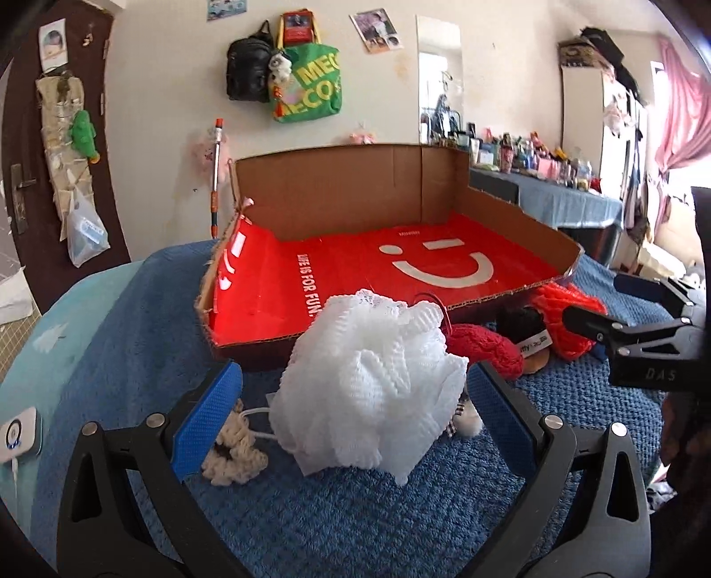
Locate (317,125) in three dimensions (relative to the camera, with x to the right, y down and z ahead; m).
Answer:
(-0.173, -0.779, 1.185)

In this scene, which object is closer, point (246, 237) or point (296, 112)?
point (246, 237)

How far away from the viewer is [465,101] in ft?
4.135

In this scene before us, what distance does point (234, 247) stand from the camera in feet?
0.957

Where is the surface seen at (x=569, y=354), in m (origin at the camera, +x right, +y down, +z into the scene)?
(0.181, 0.059, 0.171)

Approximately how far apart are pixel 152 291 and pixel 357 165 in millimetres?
339

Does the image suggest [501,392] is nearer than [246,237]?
Yes

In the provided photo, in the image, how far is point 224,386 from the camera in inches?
3.46

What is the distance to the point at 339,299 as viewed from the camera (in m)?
0.137

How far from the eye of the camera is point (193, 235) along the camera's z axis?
129.6 cm

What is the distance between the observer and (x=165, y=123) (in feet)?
3.145

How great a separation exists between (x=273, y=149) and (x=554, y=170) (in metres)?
1.622

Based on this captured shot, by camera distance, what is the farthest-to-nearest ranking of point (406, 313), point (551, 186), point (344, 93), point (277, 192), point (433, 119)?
point (433, 119), point (344, 93), point (551, 186), point (277, 192), point (406, 313)

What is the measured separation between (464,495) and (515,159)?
5.622 feet

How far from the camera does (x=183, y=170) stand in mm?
1113

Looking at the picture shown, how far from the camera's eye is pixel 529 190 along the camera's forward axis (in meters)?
0.866

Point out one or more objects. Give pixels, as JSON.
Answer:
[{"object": "white crinkled mesh bath pouf", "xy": [369, 387]}, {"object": "blue waffle-knit blanket", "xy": [311, 525]}]

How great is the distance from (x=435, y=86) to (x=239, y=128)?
42.15 inches
